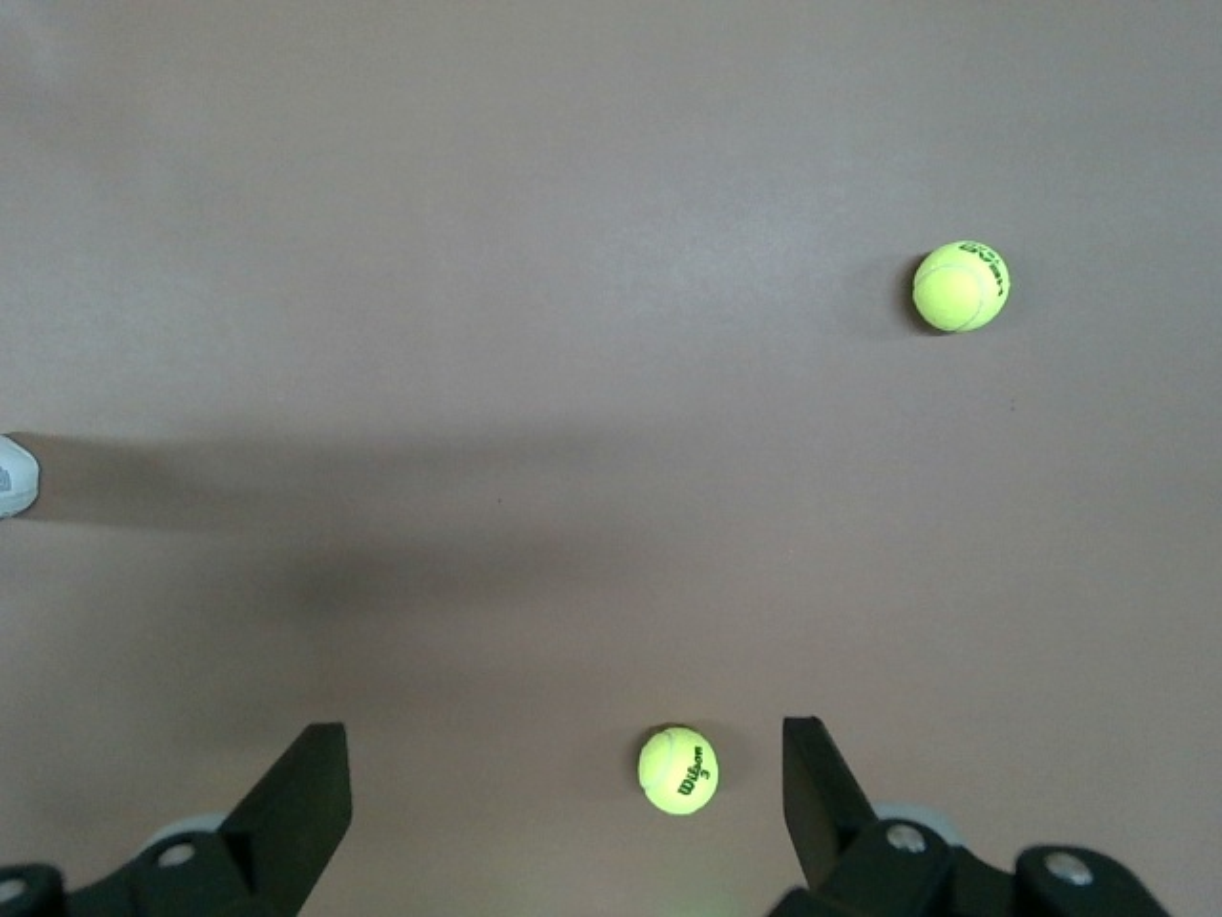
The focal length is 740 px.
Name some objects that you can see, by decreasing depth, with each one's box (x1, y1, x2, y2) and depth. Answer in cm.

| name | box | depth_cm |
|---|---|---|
| yellow tennis ball | [638, 726, 718, 816] | 60.9 |
| white shoe | [0, 436, 40, 518] | 59.2 |
| yellow tennis ball | [913, 241, 1010, 332] | 52.9 |

